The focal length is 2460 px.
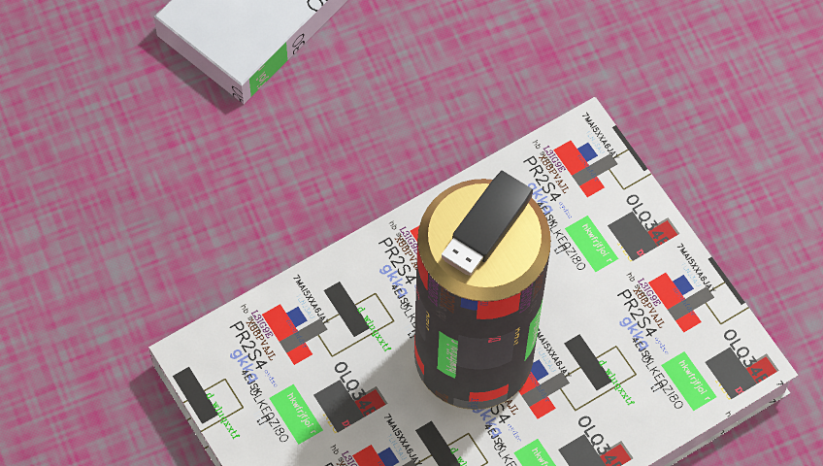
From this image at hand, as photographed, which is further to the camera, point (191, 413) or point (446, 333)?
point (191, 413)

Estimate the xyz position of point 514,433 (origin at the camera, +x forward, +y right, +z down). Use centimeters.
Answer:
(108.4, 4.5, 8.8)

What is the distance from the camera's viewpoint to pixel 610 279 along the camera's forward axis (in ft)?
3.655

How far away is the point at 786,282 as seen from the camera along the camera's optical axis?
1.141 meters

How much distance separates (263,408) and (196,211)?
0.114m

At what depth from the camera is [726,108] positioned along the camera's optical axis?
1.177m

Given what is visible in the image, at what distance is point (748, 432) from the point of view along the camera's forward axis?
1110 mm

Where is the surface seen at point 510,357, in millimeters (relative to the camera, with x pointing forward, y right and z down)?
(1035, 41, 52)

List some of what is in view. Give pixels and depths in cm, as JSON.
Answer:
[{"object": "book", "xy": [602, 349], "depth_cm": 110.0}, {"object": "plug", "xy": [487, 222], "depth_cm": 96.9}]

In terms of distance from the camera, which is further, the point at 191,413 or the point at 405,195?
the point at 405,195

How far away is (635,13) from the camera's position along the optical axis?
1.197 m

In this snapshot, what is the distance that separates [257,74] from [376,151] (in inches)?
2.63

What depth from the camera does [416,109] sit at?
46.26 inches

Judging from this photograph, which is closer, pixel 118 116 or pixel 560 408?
pixel 560 408

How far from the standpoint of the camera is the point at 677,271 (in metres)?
1.116

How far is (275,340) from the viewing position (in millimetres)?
1101

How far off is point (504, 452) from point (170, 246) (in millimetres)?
189

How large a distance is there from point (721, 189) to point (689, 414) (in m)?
0.125
